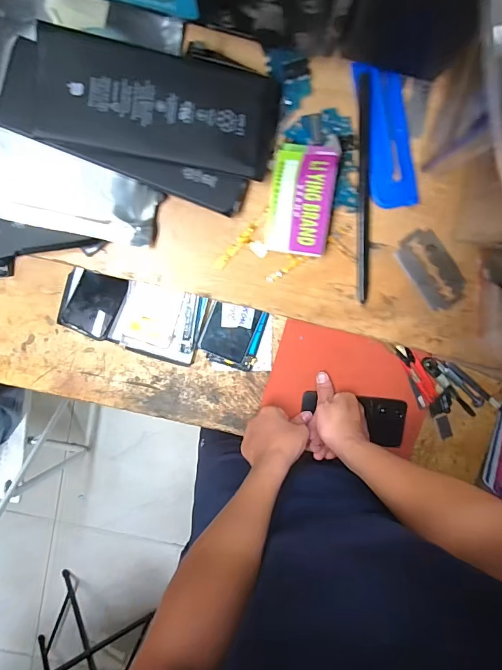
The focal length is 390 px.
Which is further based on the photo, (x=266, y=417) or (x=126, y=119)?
(x=266, y=417)

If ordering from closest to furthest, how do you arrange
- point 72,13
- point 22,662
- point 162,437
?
point 72,13, point 162,437, point 22,662

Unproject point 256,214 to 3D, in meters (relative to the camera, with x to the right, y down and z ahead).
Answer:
(0.003, -0.059, 0.191)

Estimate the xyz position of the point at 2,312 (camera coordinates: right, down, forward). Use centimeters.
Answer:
(-38.0, -3.4, 59.1)

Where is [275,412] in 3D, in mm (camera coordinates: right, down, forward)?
(35, 113, 564)

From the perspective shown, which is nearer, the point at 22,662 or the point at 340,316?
the point at 340,316

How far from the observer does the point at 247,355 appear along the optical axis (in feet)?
1.94

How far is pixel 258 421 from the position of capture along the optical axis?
22.20 inches

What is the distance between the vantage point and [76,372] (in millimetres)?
608

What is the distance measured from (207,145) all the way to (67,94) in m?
0.06

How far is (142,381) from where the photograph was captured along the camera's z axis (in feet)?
2.00

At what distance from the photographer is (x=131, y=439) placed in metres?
1.37

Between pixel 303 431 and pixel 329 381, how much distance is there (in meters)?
0.09

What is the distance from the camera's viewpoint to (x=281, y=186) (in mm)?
175

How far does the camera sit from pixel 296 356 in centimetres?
60.1

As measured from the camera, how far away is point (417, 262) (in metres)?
0.20

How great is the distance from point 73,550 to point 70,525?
0.09 meters

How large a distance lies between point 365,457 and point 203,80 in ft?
1.44

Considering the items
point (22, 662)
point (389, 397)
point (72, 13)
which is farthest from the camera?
point (22, 662)

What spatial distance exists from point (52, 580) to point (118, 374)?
4.139 feet

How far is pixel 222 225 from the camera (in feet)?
0.63

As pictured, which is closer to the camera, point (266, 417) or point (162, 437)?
point (266, 417)

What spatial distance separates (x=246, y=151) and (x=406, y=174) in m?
0.08
